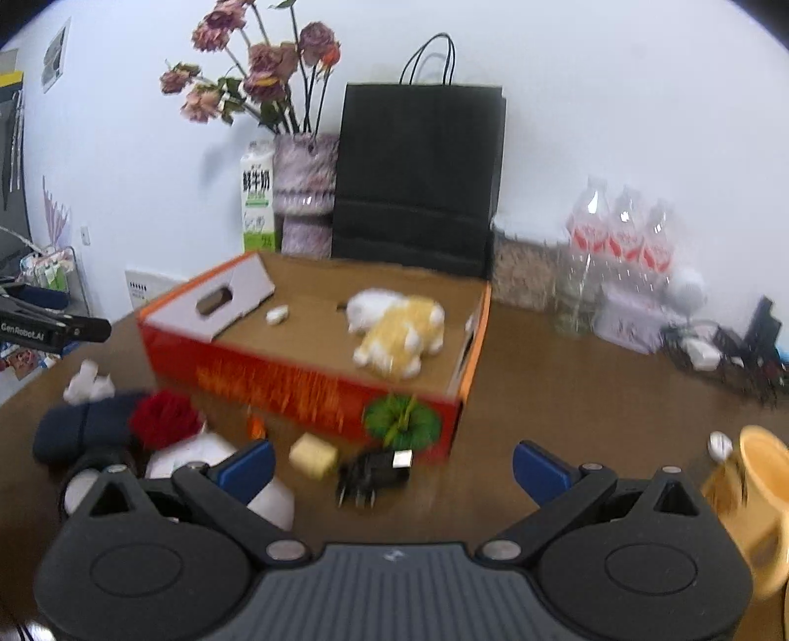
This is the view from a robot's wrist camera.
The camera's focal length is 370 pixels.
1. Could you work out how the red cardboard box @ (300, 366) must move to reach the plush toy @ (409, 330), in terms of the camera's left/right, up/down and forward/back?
8.3 cm right / 3.2 cm up / 9.6 cm forward
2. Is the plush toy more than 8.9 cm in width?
No
